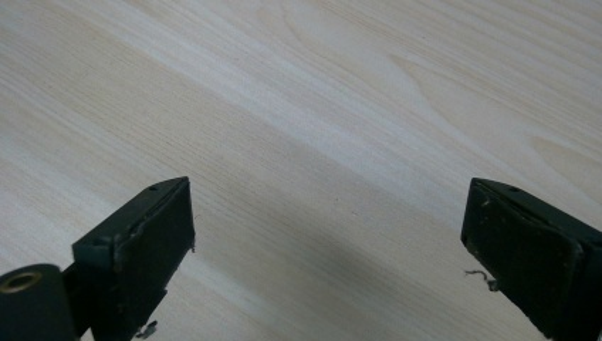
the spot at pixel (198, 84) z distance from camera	16 centimeters.
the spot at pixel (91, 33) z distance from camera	17 centimeters.
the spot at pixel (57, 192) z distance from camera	14 centimeters.
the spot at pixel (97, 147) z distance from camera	15 centimeters.
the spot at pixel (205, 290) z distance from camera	14 centimeters.
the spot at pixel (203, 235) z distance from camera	14 centimeters.
